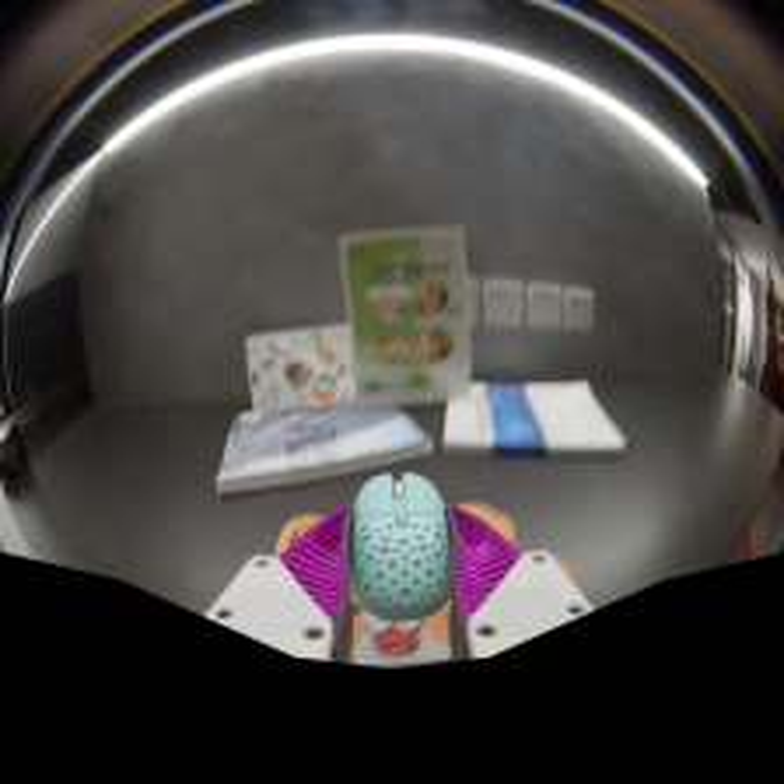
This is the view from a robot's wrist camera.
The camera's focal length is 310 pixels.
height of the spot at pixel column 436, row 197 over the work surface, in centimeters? 41.0 cm
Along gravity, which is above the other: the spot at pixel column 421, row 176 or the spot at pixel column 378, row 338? the spot at pixel column 421, row 176
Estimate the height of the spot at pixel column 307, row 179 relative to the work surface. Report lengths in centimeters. 46.8 cm
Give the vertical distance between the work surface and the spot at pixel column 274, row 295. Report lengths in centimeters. 22.5 cm
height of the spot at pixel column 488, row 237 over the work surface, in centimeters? 33.0 cm
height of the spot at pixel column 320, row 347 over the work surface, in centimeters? 11.3 cm
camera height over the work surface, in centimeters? 24.4 cm
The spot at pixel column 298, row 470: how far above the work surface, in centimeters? 1.9 cm
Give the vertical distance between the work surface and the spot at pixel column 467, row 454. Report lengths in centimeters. 0.0 cm
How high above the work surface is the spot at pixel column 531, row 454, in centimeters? 0.0 cm
